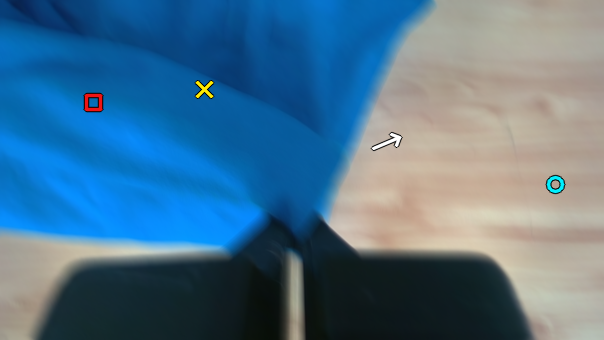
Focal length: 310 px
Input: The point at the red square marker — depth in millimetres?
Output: 138
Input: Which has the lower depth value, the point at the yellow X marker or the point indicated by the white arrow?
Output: point at the yellow X marker
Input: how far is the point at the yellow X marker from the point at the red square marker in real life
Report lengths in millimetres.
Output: 51
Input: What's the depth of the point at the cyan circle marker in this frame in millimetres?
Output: 230
